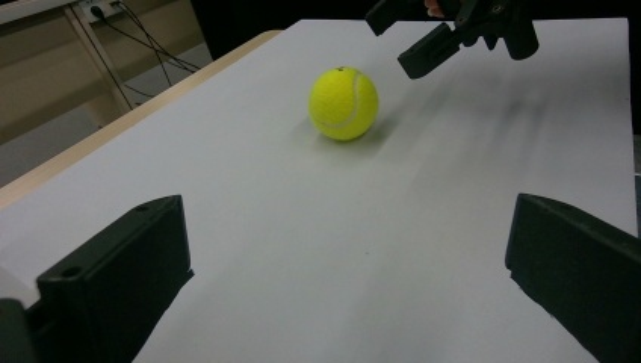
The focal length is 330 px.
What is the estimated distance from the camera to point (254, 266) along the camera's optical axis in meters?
0.232

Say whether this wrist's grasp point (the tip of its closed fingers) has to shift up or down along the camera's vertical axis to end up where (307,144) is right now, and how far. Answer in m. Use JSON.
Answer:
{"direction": "up", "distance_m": 0.046}

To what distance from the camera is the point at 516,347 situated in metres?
0.171

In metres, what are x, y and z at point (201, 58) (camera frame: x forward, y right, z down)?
(1.508, -0.548, -0.570)

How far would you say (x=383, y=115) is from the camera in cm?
35.9

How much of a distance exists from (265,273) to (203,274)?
0.150ft

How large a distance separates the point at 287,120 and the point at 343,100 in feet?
0.356

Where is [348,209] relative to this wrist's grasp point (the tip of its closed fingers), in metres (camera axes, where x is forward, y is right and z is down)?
(0.148, 0.013, 0.015)

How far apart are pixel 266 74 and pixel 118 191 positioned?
0.872 ft

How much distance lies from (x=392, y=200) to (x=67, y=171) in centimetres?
36.1

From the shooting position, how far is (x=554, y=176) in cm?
25.7

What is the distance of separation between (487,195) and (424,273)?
0.089m

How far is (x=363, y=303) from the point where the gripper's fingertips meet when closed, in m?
0.111

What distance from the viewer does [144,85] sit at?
1410mm

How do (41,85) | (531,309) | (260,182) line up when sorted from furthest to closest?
(41,85), (260,182), (531,309)

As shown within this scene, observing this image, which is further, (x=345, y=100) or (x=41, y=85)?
(x=41, y=85)

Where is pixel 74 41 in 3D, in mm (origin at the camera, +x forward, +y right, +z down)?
(1214, -917, -523)

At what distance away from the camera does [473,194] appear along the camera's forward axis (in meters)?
0.256

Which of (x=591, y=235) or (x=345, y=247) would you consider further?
(x=345, y=247)

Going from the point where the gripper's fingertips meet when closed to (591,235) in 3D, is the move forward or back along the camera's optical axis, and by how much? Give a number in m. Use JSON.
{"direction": "back", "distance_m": 0.048}

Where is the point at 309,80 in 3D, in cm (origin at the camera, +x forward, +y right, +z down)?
(45.1, -1.6, -13.9)

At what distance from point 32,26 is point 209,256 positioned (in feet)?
4.629

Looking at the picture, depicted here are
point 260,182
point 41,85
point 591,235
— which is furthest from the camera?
point 41,85

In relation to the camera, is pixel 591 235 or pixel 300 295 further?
pixel 300 295

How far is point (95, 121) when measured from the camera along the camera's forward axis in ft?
4.571

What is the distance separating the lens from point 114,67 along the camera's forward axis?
131.0cm

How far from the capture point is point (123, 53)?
51.58 inches
